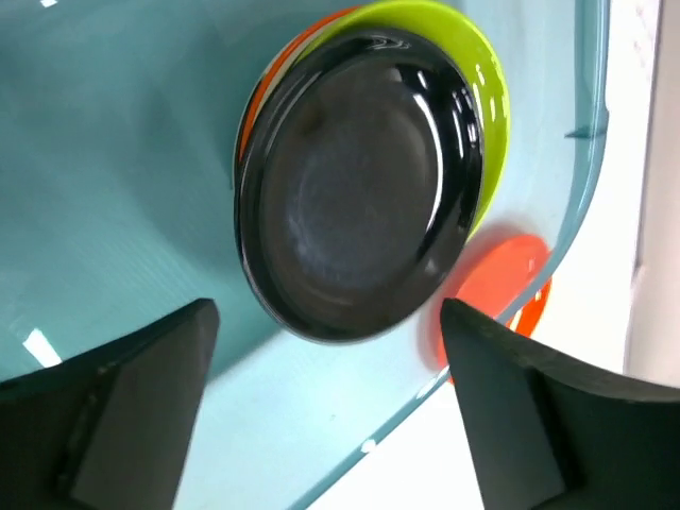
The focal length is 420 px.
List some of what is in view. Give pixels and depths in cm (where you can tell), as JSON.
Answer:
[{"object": "lime green plate", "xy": [487, 101], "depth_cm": 22.3}, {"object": "orange plate", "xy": [247, 117]}, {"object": "glossy black plate", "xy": [351, 191], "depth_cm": 19.8}]

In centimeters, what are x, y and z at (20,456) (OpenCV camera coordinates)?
(-4.7, 2.8, 6.0)

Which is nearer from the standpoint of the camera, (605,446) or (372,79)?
(605,446)

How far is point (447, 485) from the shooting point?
0.483 meters

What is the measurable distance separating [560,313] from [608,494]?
0.473 metres

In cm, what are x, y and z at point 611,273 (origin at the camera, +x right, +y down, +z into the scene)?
(34.4, 1.6, 52.7)

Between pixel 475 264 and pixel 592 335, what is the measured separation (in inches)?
12.95

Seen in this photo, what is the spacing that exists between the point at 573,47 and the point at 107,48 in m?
0.330

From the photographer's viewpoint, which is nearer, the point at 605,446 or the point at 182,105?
the point at 605,446

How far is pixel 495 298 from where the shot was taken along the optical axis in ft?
1.249

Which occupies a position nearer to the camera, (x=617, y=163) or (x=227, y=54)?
(x=227, y=54)

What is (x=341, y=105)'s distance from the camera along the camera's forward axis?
17.9cm

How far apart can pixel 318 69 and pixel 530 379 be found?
0.139 metres

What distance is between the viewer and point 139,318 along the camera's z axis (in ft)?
0.698

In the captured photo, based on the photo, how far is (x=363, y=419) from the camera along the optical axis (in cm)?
34.8

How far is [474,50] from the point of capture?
0.205 m

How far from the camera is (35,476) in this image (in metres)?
0.065

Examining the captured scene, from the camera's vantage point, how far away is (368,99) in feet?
0.606
